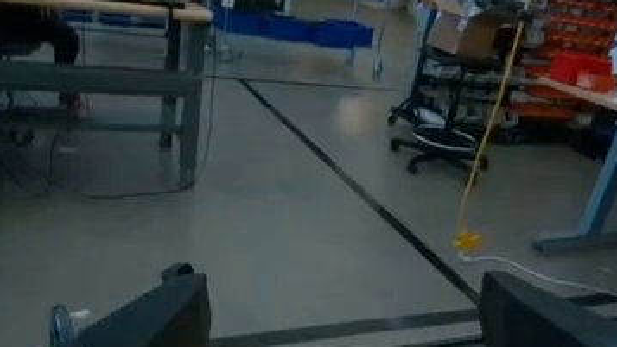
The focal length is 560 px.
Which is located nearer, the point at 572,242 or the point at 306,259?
the point at 306,259

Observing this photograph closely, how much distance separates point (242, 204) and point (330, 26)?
294.6 cm

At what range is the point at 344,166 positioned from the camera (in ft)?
11.45

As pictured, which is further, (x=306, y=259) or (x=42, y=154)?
(x=42, y=154)

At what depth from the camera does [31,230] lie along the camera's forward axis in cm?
220.3

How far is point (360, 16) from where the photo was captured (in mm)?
5384

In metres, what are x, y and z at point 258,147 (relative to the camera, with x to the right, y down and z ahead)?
(-0.320, -0.161, 3.581)

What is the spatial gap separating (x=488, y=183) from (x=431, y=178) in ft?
1.33

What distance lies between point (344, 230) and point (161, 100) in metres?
1.42

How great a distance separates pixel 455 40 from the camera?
347.6cm

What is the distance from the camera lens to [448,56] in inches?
140.89

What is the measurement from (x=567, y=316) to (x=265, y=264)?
2206 millimetres

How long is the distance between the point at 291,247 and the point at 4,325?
114.8cm

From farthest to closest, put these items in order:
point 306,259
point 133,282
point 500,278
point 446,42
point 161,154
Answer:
1. point 446,42
2. point 161,154
3. point 306,259
4. point 133,282
5. point 500,278

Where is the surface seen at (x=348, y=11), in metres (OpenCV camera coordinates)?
(0.370, -1.515, 5.329)

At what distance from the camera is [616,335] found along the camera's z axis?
77 millimetres

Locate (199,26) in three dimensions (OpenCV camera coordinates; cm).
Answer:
(-51.9, -69.7, 270.2)

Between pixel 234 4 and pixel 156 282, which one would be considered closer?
pixel 156 282

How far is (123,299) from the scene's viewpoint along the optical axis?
188.6 cm

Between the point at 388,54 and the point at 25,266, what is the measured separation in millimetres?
4279

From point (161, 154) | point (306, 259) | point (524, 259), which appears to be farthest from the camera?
point (161, 154)

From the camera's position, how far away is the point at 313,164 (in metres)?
3.43

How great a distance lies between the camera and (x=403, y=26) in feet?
17.94
